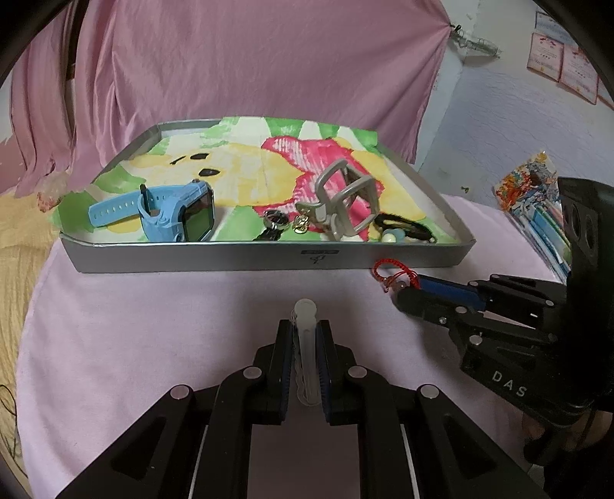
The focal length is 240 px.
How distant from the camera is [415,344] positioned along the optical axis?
5.58 inches

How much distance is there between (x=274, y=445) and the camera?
8.9cm

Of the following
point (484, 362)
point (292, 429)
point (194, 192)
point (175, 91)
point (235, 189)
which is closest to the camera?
point (484, 362)

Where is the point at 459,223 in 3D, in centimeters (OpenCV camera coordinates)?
(16.2, -4.7, 20.6)

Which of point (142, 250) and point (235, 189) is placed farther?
point (235, 189)

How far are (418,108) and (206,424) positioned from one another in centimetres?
131.4

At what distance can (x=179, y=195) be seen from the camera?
0.387ft

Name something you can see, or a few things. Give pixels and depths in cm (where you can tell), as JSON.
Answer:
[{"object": "white translucent hair clip", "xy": [306, 330], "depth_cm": 12.3}, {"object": "bracelet", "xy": [393, 271]}, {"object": "blue smartwatch", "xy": [173, 212], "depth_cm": 11.3}, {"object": "tray", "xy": [231, 260], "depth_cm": 13.8}, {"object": "grey hair clip", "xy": [346, 203]}]

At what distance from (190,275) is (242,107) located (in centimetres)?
85.2

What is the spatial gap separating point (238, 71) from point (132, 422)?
37.59 inches

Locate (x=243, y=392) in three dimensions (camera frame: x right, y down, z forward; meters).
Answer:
(-0.020, 0.040, 0.067)

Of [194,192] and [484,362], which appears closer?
[484,362]

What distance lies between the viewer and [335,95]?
775 millimetres

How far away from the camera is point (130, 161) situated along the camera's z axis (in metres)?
0.195

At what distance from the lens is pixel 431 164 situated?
1175 millimetres

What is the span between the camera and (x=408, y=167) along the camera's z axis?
28.0cm

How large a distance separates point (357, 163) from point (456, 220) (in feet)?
0.523

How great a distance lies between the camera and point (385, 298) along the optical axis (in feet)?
0.531
